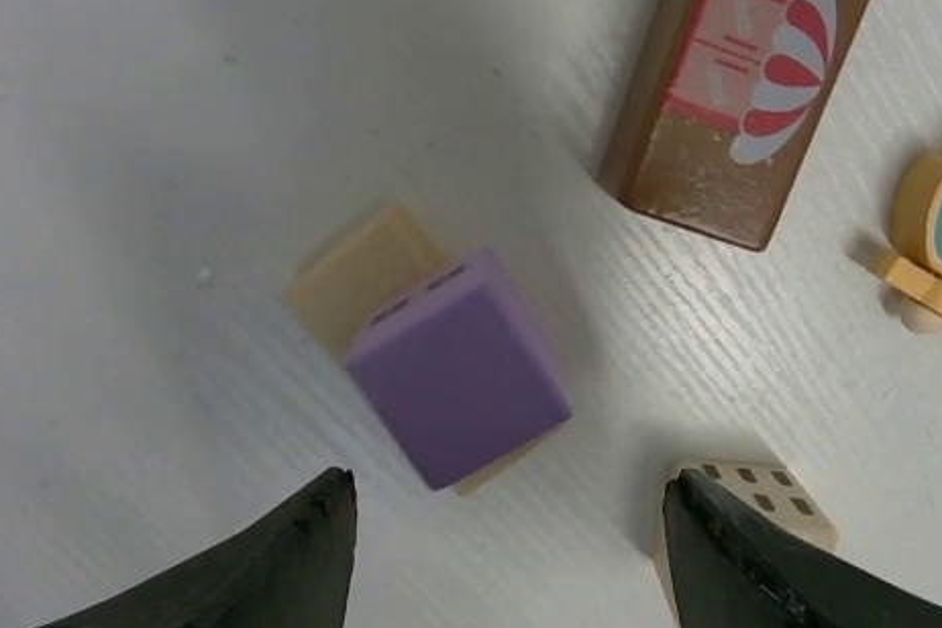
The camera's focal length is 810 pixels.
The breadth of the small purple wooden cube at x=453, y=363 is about 3.2 centimeters.
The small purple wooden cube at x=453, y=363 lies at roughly 13.8 centimeters from the camera.
